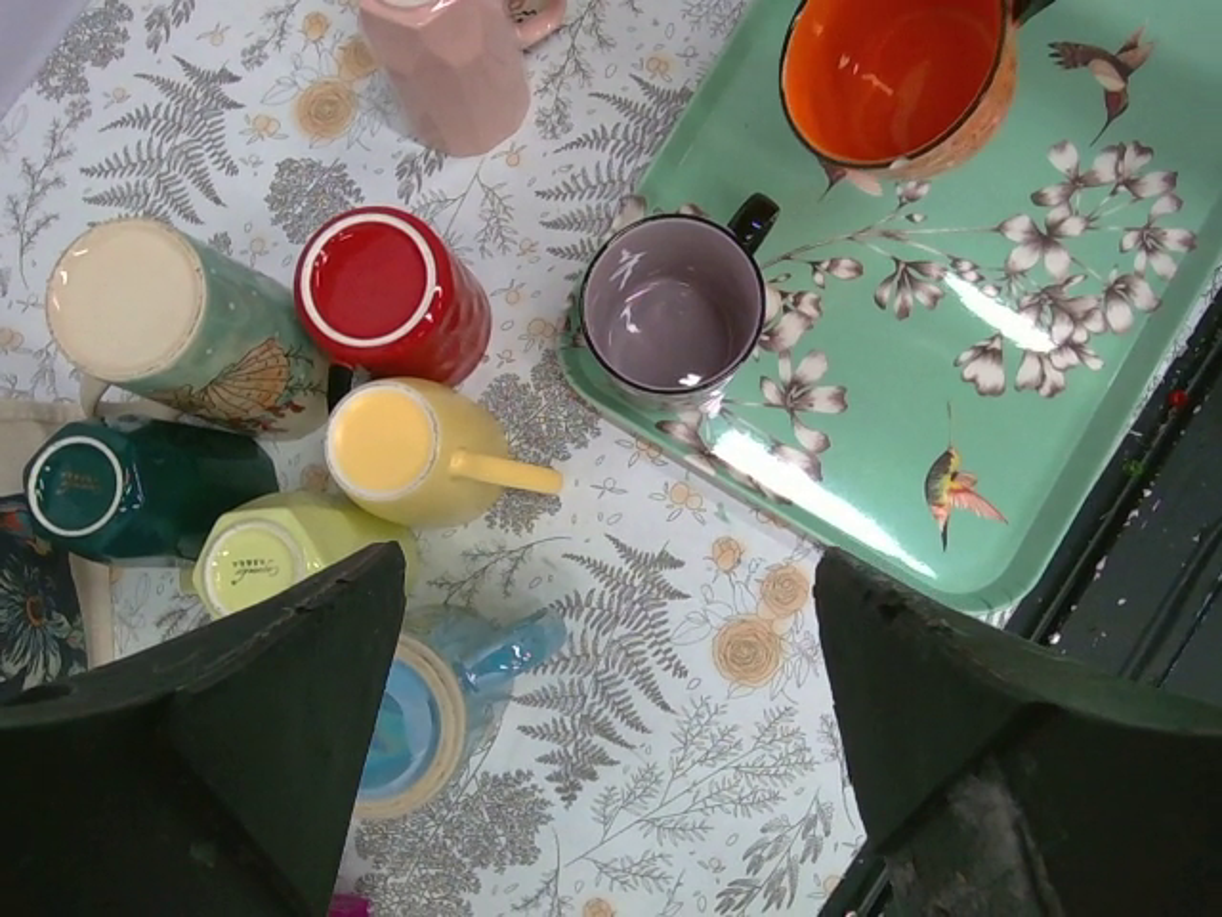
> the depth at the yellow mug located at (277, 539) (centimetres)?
33.7 cm
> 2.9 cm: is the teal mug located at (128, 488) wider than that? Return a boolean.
true
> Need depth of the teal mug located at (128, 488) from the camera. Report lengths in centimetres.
34.3 cm
